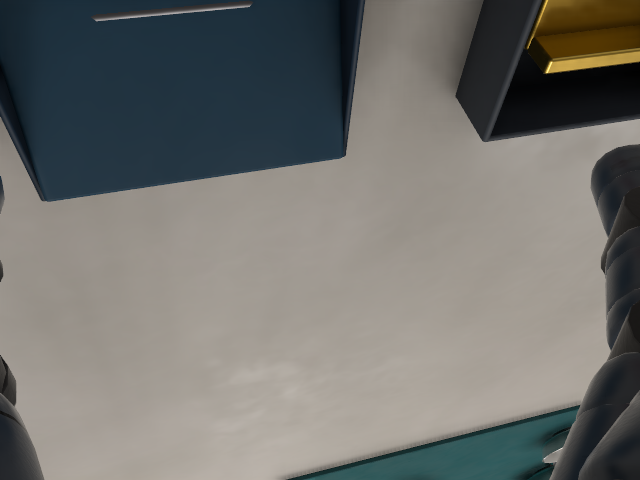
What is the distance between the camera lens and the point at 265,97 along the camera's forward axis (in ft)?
0.870

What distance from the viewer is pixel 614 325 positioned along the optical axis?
0.316 feet

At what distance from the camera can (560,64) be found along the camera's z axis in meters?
0.302

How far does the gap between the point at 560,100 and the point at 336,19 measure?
0.155 m

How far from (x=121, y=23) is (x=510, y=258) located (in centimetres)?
38.6

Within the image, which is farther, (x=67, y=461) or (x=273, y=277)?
(x=67, y=461)

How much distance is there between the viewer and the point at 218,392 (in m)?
0.579

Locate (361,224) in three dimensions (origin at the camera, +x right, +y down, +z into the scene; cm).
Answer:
(2.9, -1.1, 41.8)

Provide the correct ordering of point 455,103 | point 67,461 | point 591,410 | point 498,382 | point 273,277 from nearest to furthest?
point 591,410 < point 455,103 < point 273,277 < point 67,461 < point 498,382

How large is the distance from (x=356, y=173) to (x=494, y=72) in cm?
11.0

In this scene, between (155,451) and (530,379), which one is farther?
(530,379)

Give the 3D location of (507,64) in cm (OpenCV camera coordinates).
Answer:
(8.9, -8.4, 28.2)

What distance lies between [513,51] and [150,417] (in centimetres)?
48.0

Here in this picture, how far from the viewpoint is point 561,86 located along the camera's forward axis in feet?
1.137

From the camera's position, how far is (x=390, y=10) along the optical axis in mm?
285

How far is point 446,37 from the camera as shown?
30.6 cm

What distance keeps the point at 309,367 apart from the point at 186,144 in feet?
1.200

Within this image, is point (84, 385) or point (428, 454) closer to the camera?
point (84, 385)

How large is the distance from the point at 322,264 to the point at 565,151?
19.0 centimetres

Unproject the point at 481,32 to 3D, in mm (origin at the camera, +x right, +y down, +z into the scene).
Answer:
(82, -105, 300)

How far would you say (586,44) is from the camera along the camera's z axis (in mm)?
307

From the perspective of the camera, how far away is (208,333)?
0.484 meters

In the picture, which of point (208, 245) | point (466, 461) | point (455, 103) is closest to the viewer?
point (455, 103)
